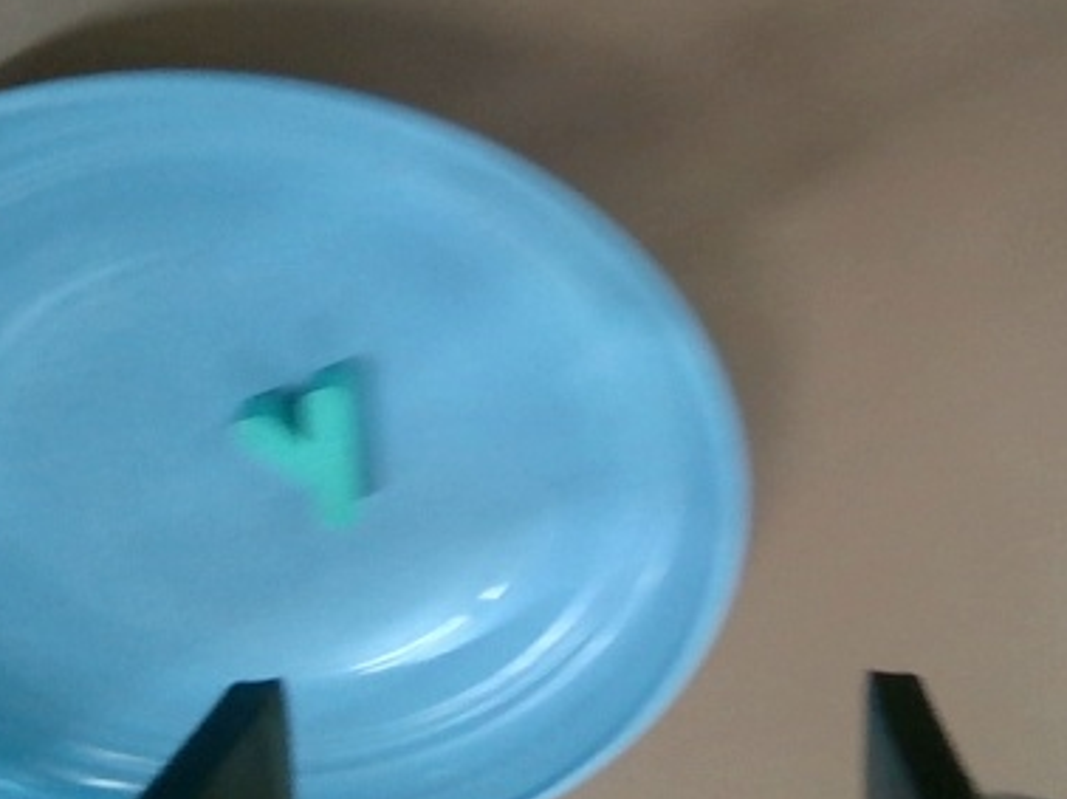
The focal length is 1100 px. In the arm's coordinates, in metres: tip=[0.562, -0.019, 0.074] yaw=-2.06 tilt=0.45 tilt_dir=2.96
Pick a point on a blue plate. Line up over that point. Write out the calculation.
Blue plate: pixel (642, 453)
Spot straight below the gripper: (545, 418)
Gap right in the picture ≈ 0.019 m
Gap up in the picture ≈ -0.009 m
Picture right, in the arm's axes = (cos(yaw), sin(yaw)) = (cos(-2.06), sin(-2.06)) = (-0.470, -0.883)
Picture up, in the arm's axes = (-sin(yaw), cos(yaw)) = (0.883, -0.470)
Move = gap right * picture right + gap up * picture up = 0.019 * (-0.470, -0.883) + (-0.009) * (0.883, -0.470) = (-0.017, -0.013) m
New position = tip + move = (0.562, -0.019) + (-0.017, -0.013) = (0.545, -0.032) m
Length of the move = sqrt((-0.017)^2 + (-0.013)^2) = 0.021 m
Lined up before moving (within 0.02 m)? 0.021 >= 0.02, so no
